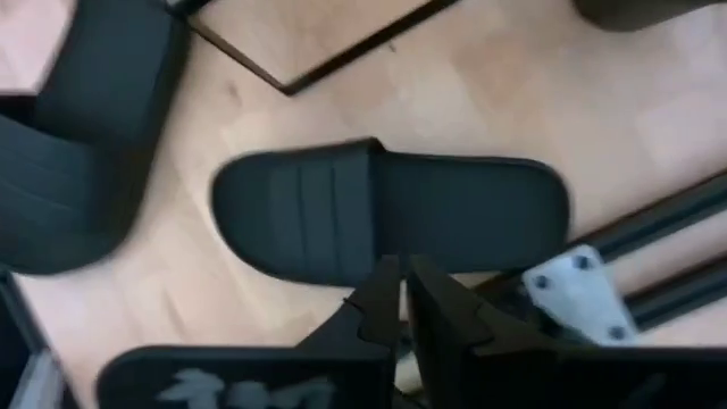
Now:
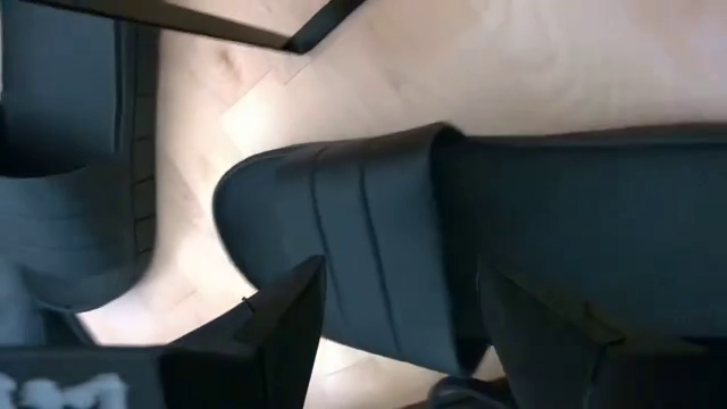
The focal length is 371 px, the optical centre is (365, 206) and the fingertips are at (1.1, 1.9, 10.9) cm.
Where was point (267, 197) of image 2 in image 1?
[259, 178]
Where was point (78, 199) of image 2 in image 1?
[96, 166]
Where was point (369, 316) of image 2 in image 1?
[323, 263]
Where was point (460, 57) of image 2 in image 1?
[385, 113]
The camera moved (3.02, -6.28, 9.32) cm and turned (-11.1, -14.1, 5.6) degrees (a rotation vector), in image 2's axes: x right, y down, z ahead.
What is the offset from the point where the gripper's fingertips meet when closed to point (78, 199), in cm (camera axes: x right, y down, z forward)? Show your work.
Same point in image 1: (96, 166)
Lens distortion: small
Corrected for the turn = (96, 166) rotated by (11.1, 14.1, -5.6) degrees = (205, 121)
Parallax in x = 205 - 78 = 127 px
Pixels from centre = 205 - 365 = -160 px
Depth = (focal length × move right - pixels from centre × move ahead) / parallax = (371 × 3.02 - (-160) × 9.32) / 127 = (1120.42 - (-1491.2)) / 127 = 2611.62 / 127 = 20.6 cm
Right of the camera ≈ -16.1 cm
Down from the camera ≈ -0.4 cm
Offset = (right, down, depth) - fingertips = (-16.1, -0.4, 20.6) - (1.1, 1.9, 10.9) = (-17.2, -2.3, 9.7) cm
Would closing now pinch that exact spot? no
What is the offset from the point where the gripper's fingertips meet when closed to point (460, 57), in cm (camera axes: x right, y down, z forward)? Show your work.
Same point in image 1: (385, 113)
Lens distortion: small
Corrected for the turn = (385, 113) rotated by (11.1, 14.1, -5.6) degrees = (471, 19)
Parallax in y = 19 - 57 = -38 px
Pixels from centre = 19 - 206 = -187 px
Depth = (focal length × move down - pixels from centre × move ahead) / parallax = (371 × (-6.28) - (-187) × 9.32) / (-38) = (-2329.88 - (-1742.84)) / (-38) = -587.04 / (-38) = 15.4 cm
Right of the camera = (x - centre x) × depth / focal length = (460 - 365) × 15.4 / 371 = 3.9 cm
Down from the camera = (y - centre y) × depth / focal length = (57 - 206) × 15.4 / 371 = -6.2 cm
Offset = (right, down, depth) - fingertips = (3.9, -6.2, 15.4) - (1.1, 1.9, 10.9) = (2.8, -8.1, 4.5) cm
Would closing now pinch that exact spot? no
